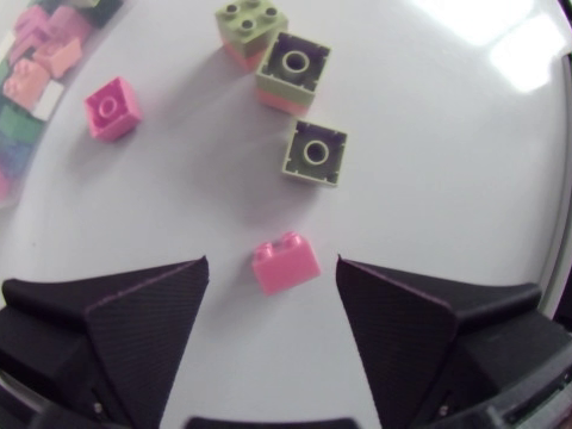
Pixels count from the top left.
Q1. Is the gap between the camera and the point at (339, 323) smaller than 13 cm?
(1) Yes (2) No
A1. (2) No

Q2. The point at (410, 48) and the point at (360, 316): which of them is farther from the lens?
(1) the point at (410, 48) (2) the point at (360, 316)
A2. (1) the point at (410, 48)

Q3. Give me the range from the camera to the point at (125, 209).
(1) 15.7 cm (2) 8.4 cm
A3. (1) 15.7 cm

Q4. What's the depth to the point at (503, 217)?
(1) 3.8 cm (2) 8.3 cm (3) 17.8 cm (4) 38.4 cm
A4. (3) 17.8 cm

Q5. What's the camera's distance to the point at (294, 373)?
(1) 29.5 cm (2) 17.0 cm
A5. (2) 17.0 cm

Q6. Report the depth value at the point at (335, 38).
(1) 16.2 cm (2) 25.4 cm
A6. (1) 16.2 cm

